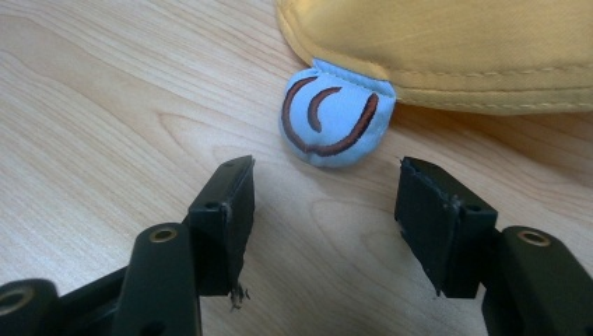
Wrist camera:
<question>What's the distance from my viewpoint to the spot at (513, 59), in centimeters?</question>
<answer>7.3 centimeters</answer>
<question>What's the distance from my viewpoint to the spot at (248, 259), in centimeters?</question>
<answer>10.3 centimeters</answer>
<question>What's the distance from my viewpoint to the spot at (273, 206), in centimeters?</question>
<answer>11.2 centimeters</answer>
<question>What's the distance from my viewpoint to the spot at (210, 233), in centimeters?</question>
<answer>6.8 centimeters</answer>
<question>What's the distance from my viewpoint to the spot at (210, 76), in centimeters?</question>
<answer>14.2 centimeters</answer>
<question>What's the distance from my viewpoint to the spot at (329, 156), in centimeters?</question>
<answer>10.6 centimeters</answer>
